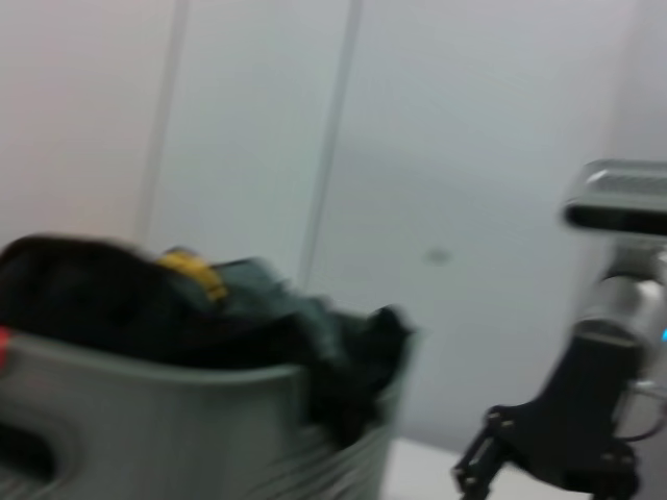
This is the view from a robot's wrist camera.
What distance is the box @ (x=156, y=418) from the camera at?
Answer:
I'd estimate 29 cm.
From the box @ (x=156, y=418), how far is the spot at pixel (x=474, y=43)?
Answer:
Just about 76 cm.
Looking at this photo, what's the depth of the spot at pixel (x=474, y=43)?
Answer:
Approximately 89 cm.
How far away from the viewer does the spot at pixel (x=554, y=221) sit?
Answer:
Depth: 88 cm.
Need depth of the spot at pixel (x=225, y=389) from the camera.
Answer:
The camera is 29 cm from the spot at pixel (x=225, y=389).
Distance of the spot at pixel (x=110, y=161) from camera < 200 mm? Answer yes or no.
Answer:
no
